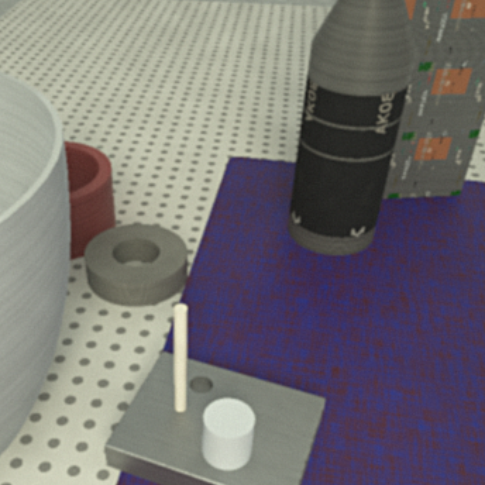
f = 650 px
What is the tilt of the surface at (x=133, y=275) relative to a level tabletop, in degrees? Approx. 0 deg
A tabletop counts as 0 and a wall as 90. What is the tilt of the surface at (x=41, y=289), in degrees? Approx. 84 deg
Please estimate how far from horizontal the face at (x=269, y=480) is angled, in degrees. Approx. 0 deg
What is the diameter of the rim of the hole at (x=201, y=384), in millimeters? Approx. 13 mm
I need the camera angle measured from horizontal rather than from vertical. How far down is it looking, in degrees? Approx. 34 deg
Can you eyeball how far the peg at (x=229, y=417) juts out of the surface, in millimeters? Approx. 24 mm
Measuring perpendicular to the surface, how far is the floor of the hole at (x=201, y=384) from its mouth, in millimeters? Approx. 6 mm
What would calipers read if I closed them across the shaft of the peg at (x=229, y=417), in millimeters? Approx. 24 mm
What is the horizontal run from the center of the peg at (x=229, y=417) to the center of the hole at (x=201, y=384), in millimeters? Approx. 44 mm
